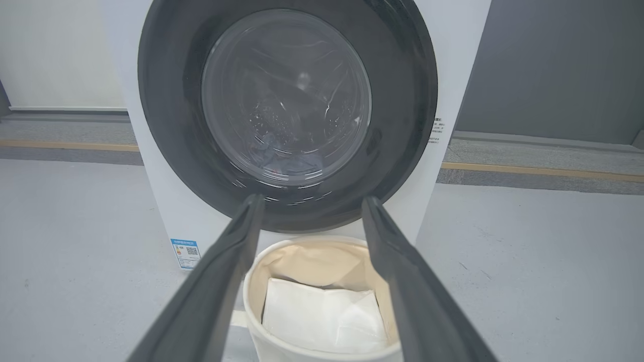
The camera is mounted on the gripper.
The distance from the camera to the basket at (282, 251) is 0.571 metres.
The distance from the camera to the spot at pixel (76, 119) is 1.459 metres.
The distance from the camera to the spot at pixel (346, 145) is 0.500 metres.
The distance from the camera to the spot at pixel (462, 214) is 1.088 metres.
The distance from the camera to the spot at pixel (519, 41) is 1.294 metres.
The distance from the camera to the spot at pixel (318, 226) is 0.540 metres.
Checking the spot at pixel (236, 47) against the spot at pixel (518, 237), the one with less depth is the spot at pixel (236, 47).
